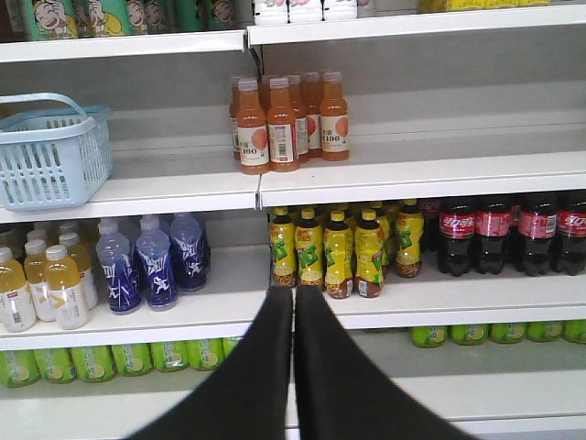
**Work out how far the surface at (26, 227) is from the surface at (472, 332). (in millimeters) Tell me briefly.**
The Euclidean distance from the surface at (26, 227) to the surface at (472, 332) measures 1171 millimeters.

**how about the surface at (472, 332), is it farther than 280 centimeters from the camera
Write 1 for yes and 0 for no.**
0

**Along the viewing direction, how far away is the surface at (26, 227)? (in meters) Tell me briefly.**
From the viewpoint of this photo, the surface at (26, 227) is 1.103 meters away.

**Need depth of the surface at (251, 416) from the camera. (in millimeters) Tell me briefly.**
The distance between the lens and the surface at (251, 416) is 63 millimeters.

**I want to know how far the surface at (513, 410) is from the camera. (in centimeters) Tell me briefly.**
The camera sees the surface at (513, 410) at a depth of 104.1 centimeters.

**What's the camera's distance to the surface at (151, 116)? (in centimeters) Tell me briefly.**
From the viewpoint of this photo, the surface at (151, 116) is 117.9 centimeters away.

